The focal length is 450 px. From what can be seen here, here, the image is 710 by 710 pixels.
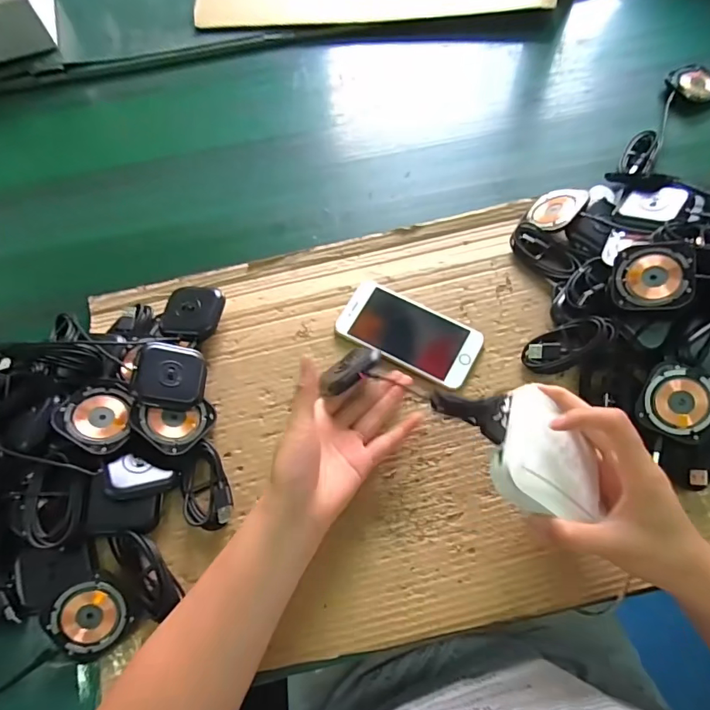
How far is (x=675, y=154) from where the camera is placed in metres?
0.52

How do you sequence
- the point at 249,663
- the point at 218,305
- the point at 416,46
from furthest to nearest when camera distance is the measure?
the point at 416,46, the point at 218,305, the point at 249,663

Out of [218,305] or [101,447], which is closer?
[101,447]

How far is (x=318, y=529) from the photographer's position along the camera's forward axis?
324 millimetres

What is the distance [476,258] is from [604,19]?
2.123ft

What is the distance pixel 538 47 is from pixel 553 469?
63.0 cm

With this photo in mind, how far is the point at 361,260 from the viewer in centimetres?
49.1

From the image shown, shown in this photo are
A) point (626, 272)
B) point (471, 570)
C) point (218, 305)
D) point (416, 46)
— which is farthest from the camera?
point (416, 46)

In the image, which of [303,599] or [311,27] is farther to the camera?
[311,27]

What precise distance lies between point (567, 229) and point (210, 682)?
506 millimetres

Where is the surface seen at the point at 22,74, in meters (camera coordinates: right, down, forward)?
(-0.435, -0.363, 0.648)

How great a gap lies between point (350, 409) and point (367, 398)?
0.02 metres

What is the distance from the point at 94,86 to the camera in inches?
26.26

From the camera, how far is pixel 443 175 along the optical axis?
0.54 m

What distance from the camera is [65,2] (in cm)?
73.2

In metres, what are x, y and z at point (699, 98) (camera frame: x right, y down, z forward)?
(0.411, -0.302, 0.548)

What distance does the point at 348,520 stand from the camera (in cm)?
37.7

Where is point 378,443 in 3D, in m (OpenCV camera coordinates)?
(0.020, 0.076, 0.370)

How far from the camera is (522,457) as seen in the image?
0.933 feet

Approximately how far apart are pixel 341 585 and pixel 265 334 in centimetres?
24.6

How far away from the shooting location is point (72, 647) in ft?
1.11

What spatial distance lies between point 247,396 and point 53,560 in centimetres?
20.3

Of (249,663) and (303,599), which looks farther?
(303,599)
